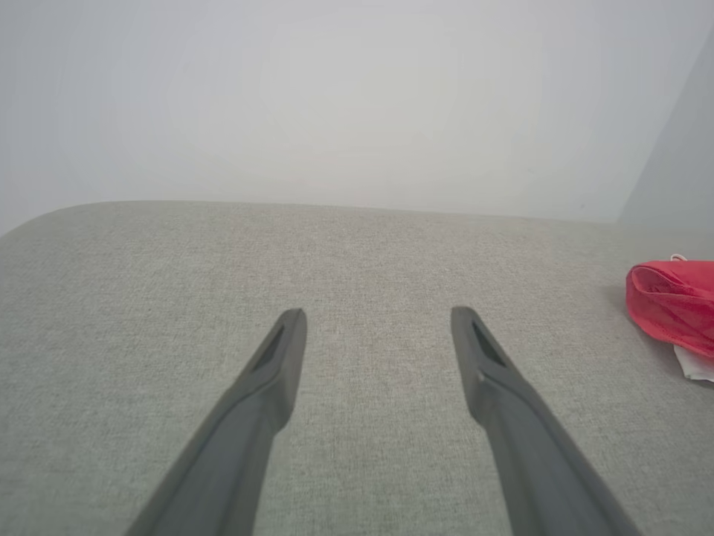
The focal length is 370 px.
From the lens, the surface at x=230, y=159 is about 63.3 cm away.
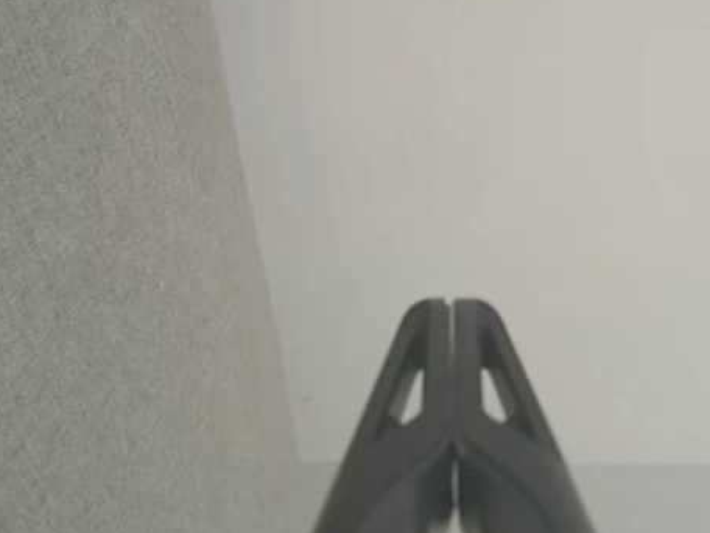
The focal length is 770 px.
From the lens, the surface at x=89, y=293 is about 27.0 cm away.
